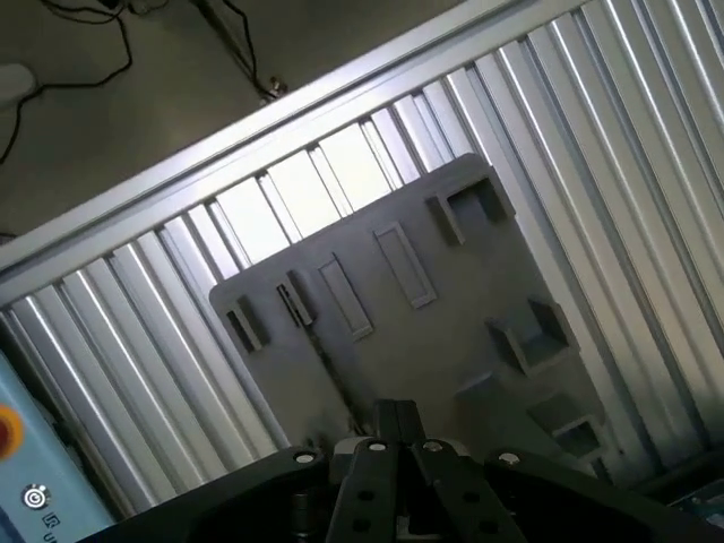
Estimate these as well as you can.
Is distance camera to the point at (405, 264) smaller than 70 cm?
yes
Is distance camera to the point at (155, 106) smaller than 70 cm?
no
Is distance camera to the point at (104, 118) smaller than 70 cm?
no
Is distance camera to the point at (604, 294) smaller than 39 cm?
yes
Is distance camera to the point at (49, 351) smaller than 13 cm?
no
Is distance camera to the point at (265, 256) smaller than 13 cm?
no
